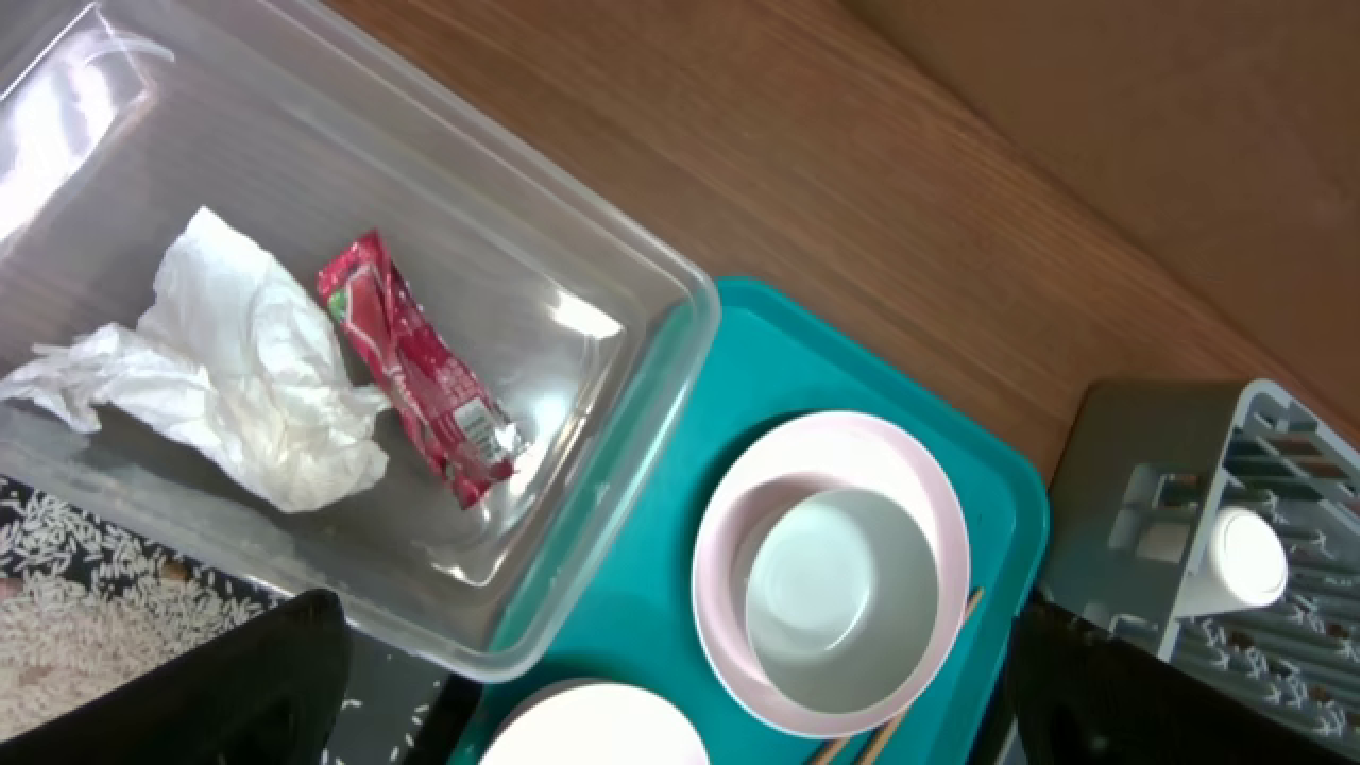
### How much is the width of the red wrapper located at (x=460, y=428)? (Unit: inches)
1.4

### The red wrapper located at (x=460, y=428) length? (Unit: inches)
5.1

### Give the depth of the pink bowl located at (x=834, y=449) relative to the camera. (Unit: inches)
16.4

